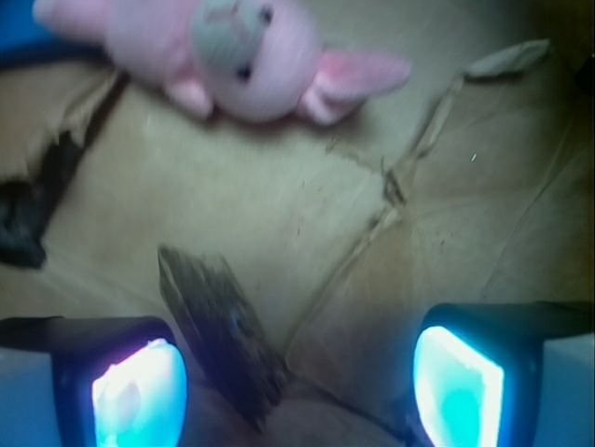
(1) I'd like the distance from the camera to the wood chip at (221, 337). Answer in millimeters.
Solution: 111 mm
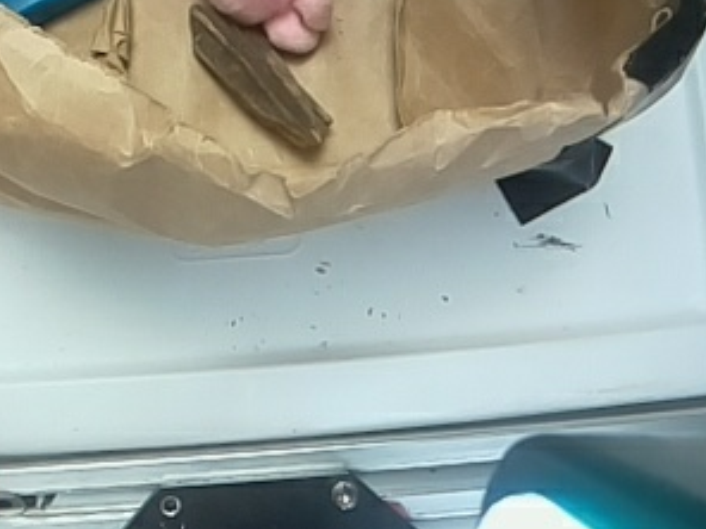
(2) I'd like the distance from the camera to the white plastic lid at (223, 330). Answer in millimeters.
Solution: 288 mm
